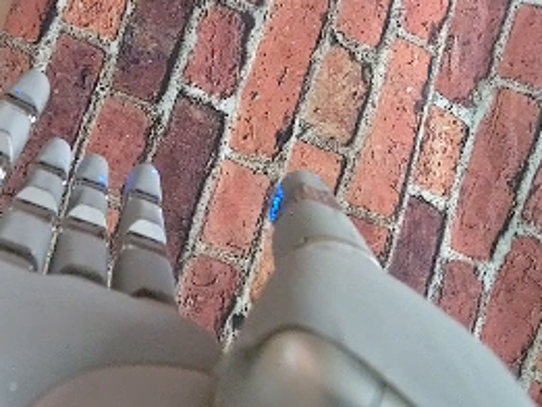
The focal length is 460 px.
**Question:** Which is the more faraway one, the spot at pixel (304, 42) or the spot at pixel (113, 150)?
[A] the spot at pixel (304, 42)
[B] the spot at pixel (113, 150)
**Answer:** [A]

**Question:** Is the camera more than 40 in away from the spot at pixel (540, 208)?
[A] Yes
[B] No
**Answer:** [B]

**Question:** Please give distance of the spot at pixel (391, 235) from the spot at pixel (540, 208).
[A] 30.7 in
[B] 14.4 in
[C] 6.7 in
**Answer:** [C]

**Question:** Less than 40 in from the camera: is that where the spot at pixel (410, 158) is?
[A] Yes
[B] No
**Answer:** [A]

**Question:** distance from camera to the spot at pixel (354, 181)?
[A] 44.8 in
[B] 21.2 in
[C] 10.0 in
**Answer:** [B]

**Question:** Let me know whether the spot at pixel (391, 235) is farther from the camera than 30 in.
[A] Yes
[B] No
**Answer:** [B]

